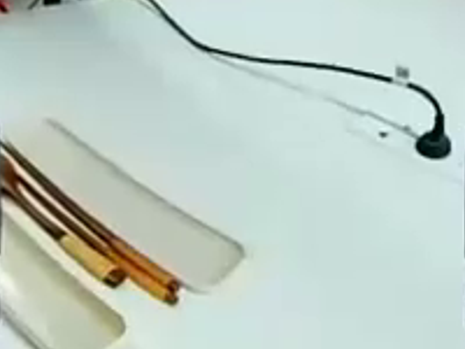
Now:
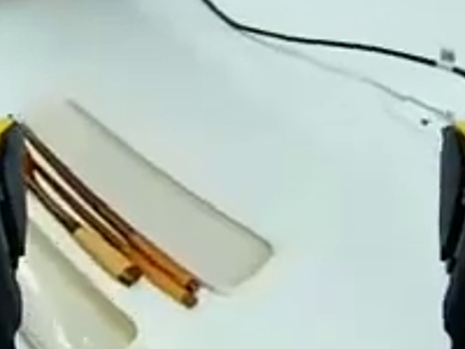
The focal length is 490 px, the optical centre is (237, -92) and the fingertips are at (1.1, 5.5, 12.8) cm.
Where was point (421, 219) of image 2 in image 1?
[384, 228]
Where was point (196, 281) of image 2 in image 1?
[176, 282]
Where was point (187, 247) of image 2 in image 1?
[167, 252]
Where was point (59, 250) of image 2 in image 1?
[47, 254]
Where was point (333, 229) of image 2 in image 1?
[301, 234]
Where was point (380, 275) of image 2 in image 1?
[349, 279]
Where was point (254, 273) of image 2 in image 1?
[228, 273]
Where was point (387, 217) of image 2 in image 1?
[350, 223]
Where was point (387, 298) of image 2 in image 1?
[358, 301]
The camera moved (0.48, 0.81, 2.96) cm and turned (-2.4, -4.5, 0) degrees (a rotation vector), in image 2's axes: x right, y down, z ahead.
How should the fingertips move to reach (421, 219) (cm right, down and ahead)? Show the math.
Same point in image 1: (384, 228)
Lens distortion: too large to triangulate
Estimated depth ≈ 28.9 cm
Right of the camera ≈ 13.6 cm
Down from the camera ≈ 23.0 cm
From the fingertips = (right, down, depth) - fingertips = (13.6, 23.0, 28.9) - (1.1, 5.5, 12.8) = (12.5, 17.5, 16.1) cm
Between the fingers? no
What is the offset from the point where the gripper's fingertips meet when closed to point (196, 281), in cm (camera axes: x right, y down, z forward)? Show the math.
Same point in image 1: (176, 282)
Lens distortion: too large to triangulate
Estimated depth ≈ 23.4 cm
Right of the camera ≈ -2.5 cm
Down from the camera ≈ 22.8 cm
From the fingertips = (right, down, depth) - fingertips = (-2.5, 22.8, 23.4) - (1.1, 5.5, 12.8) = (-3.6, 17.3, 10.6) cm
Between the fingers? no
